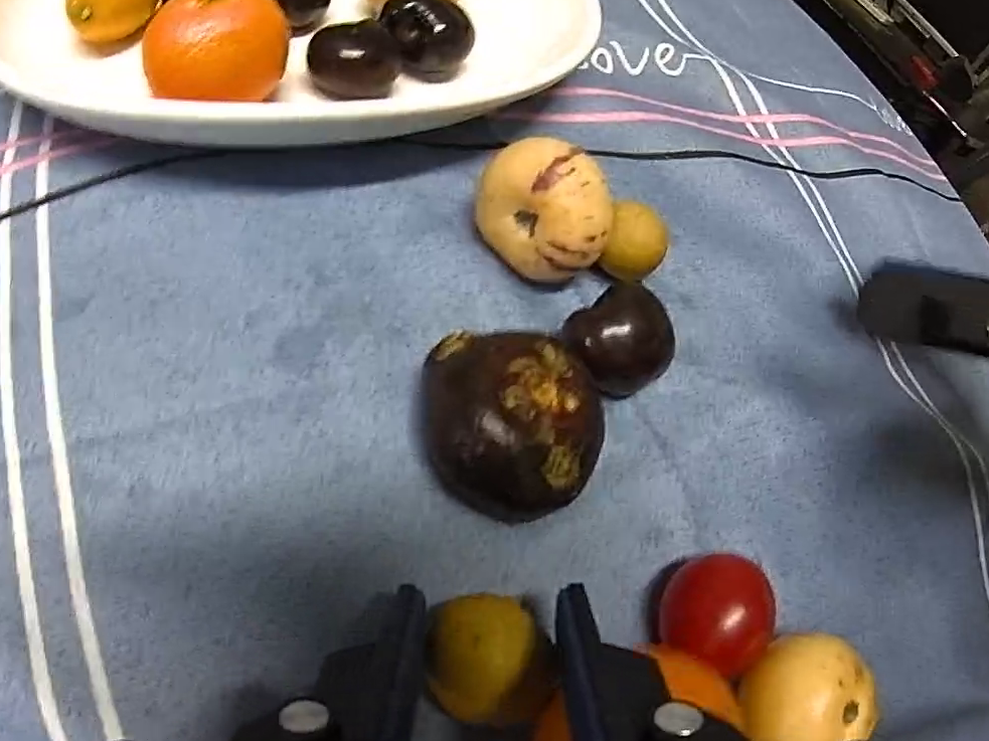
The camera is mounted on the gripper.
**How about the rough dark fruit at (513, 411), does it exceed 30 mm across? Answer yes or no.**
Yes.

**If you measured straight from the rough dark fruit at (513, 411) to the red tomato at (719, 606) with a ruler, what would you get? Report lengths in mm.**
About 65 mm.

